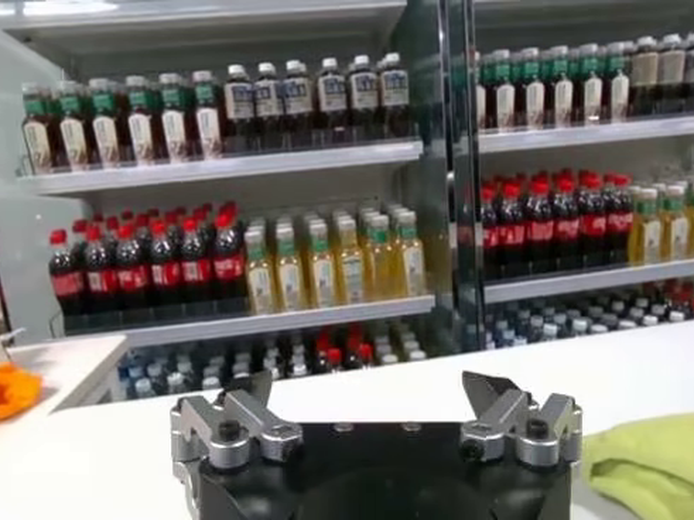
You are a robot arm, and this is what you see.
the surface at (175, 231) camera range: 105.1cm
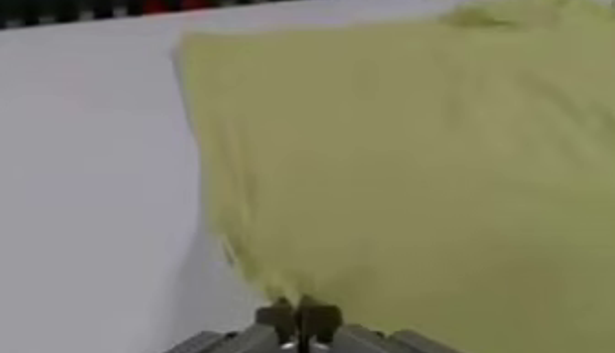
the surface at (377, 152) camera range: 39.5cm
